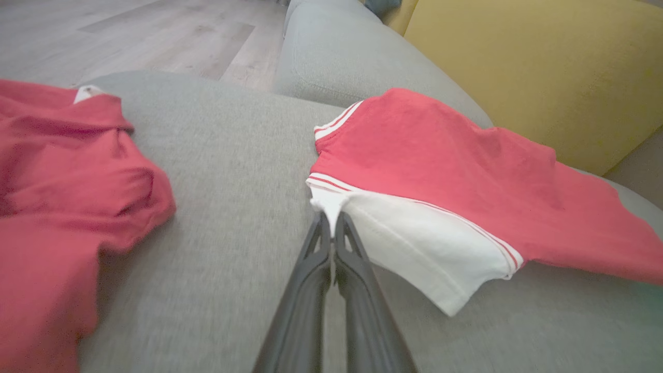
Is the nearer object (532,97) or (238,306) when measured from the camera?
(238,306)

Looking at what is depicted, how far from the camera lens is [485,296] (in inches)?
7.04

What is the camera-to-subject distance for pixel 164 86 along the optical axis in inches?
11.28

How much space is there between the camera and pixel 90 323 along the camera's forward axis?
0.104m

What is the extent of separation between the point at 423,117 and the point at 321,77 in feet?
1.187

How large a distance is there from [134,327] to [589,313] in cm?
31.4

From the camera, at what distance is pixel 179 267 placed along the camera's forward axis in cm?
14.1

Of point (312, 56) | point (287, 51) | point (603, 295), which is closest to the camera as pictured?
point (603, 295)

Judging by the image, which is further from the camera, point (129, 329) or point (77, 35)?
point (77, 35)

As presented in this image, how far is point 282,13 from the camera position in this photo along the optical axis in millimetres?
2604

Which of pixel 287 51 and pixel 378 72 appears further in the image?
pixel 287 51

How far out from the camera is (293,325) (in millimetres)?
59

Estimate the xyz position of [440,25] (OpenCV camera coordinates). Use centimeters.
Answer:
(46.0, -73.4, 105.4)

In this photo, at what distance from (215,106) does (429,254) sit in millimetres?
263

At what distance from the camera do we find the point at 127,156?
17.1 cm

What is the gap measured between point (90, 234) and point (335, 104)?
48.1 centimetres

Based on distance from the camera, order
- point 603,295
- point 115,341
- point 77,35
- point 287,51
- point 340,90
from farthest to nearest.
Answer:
point 77,35, point 287,51, point 340,90, point 603,295, point 115,341

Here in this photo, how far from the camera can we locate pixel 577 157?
1.991 ft

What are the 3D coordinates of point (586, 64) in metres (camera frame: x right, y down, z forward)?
(0.540, -0.284, 0.507)

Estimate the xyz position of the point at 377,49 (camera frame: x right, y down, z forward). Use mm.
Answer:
(133, -432, 732)

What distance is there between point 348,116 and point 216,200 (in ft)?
0.467

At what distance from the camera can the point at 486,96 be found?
747mm

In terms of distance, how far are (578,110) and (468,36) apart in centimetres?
50.9
